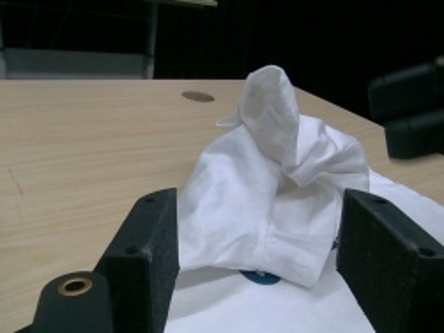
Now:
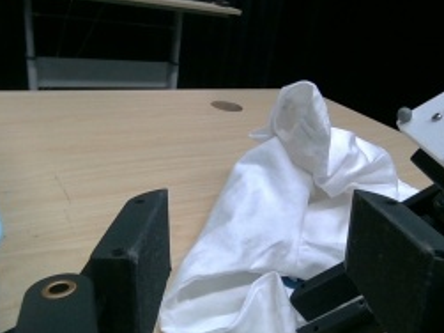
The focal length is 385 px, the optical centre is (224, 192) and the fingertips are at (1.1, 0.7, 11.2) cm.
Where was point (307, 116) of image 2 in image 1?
[275, 102]
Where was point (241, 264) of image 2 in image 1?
[205, 259]
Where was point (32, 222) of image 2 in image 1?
out of view
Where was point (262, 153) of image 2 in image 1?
[229, 142]
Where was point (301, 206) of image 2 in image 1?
[269, 196]
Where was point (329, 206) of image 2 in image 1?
[299, 196]
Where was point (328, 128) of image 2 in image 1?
[296, 115]
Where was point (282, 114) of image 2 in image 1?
[249, 101]
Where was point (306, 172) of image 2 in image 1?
[274, 161]
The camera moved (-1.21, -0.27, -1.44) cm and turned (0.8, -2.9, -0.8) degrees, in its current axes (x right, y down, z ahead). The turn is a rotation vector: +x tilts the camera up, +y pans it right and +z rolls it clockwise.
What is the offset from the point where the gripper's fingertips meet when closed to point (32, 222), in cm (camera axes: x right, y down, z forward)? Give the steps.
In image 1: out of view, so can't triangulate
Depth: about 27.4 cm
Right of the camera: about -13.8 cm
Down from the camera: about 2.2 cm
Offset = (right, down, depth) - fingertips = (-13.8, 2.2, 27.4) - (1.1, 0.7, 11.2) = (-14.9, 1.5, 16.2) cm
If I closed now, would that point be between the fingertips? no
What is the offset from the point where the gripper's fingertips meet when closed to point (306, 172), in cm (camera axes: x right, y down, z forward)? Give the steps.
In image 1: (274, 161)
Lens distortion: small
Without the rotation = (274, 161) rotated by (-0.8, 2.9, 0.8) degrees = (294, 167)
Disparity in x = 294 - 306 = -12 px
Pixels from centre = 294 - 224 = 70 px
Depth = (focal length * move right - pixels from centre * move ahead) / disparity = (385 * (-1.21) - 70 * (-1.44)) / (-12) = (-465.85 - (-100.8)) / (-12) = -365.05 / (-12) = 30.4 cm
Right of the camera = (x - centre x) * depth / focal length = (306 - 224) * 30.4 / 385 = 6.5 cm
Down from the camera = (y - centre y) * depth / focal length = (172 - 192) * 30.4 / 385 = -1.6 cm
Offset = (right, down, depth) - fingertips = (6.5, -1.6, 30.4) - (1.1, 0.7, 11.2) = (5.4, -2.3, 19.2) cm
If I closed now, would that point be between the fingertips? no
